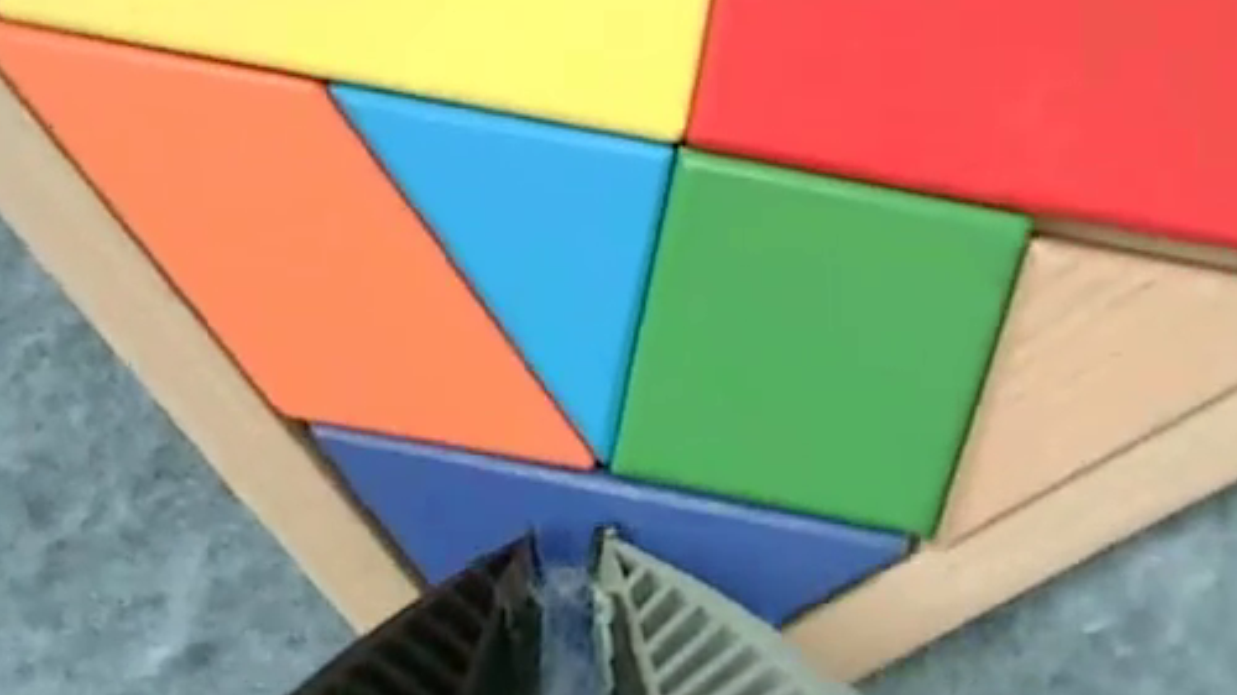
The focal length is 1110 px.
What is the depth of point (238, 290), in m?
0.117
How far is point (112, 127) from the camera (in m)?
0.112
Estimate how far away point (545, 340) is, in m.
0.116
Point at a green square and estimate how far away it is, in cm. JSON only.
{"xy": [815, 347], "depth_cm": 11.5}
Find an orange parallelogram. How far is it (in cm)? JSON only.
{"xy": [283, 260], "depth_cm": 11.6}
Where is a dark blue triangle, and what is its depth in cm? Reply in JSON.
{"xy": [627, 528], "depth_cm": 12.4}
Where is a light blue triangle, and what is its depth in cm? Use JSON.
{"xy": [530, 231], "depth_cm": 11.3}
